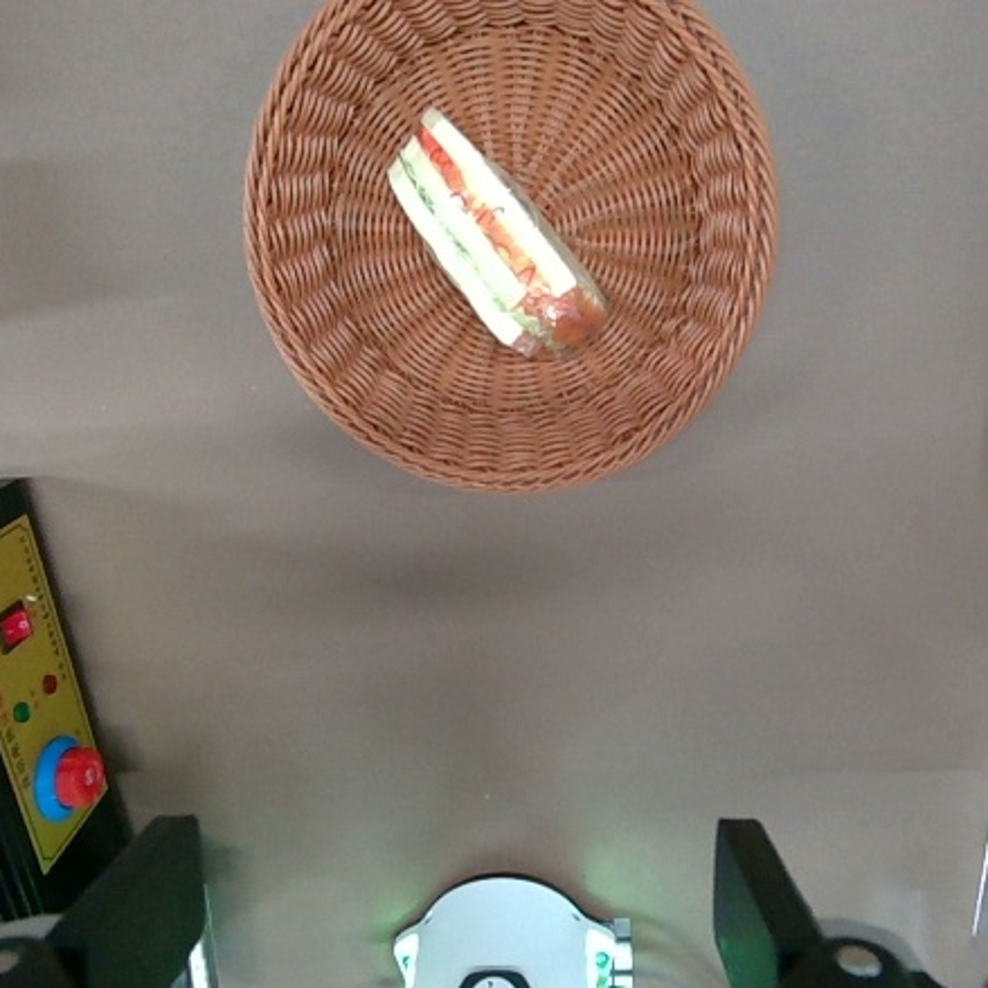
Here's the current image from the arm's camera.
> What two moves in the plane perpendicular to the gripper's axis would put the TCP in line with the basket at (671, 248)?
0.098m to the right, 0.171m up.
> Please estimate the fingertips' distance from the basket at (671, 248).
0.435m.
